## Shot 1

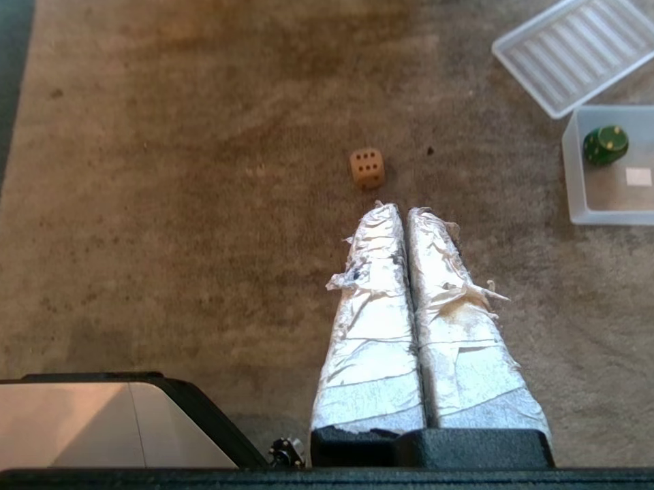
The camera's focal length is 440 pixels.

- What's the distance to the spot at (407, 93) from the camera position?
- 0.784 meters
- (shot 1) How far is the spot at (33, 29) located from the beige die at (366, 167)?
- 0.745 meters
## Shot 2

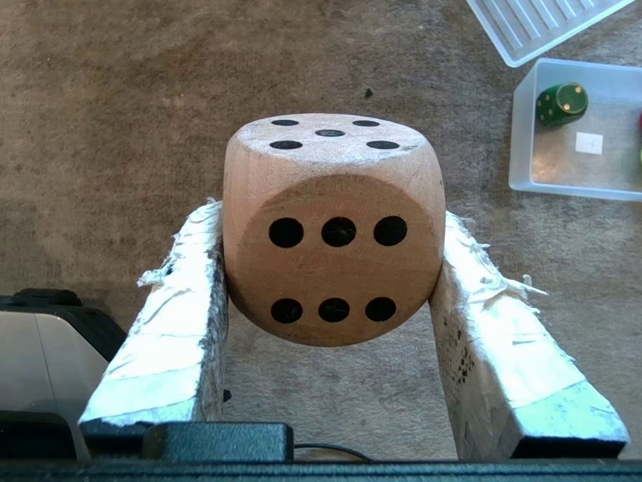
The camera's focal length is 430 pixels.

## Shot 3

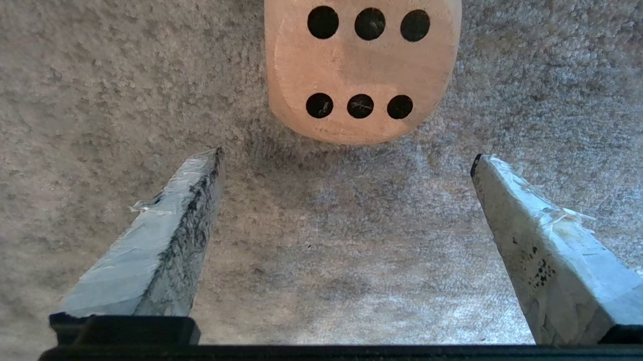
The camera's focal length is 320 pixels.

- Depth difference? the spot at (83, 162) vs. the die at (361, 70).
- 0.067 meters
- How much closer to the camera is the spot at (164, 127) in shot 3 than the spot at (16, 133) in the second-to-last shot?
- 0.490 meters
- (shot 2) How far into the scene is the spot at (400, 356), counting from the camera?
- 0.656 meters
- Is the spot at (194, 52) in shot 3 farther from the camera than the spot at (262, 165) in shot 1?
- No
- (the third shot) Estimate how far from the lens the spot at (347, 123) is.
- 0.098 meters
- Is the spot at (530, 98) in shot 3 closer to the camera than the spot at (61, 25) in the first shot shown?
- Yes
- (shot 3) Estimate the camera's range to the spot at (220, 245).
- 0.197 meters
